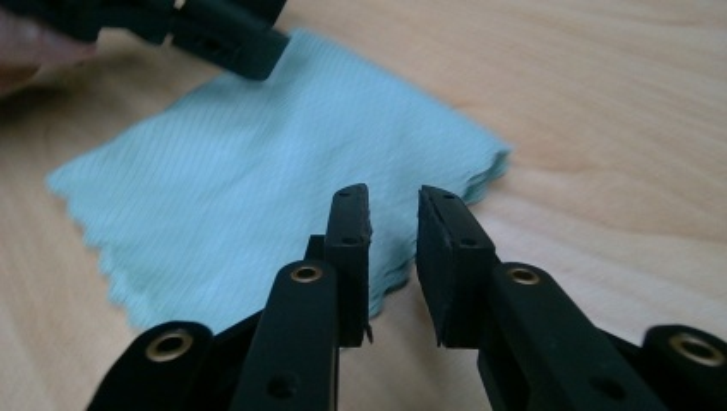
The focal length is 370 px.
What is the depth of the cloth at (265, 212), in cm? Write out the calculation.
True size: about 13.9 cm
Opposite edges: (115, 301), (447, 107)
Size in pixels = sqrt((447 - 115)^2 + (301 - 107)^2) = 385 px
Distance = focal length * true size / size in pixels = 370 * 13.9 / 385 = 13.4 cm
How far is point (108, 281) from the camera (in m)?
0.131
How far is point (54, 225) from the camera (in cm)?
14.8
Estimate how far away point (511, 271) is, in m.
0.069
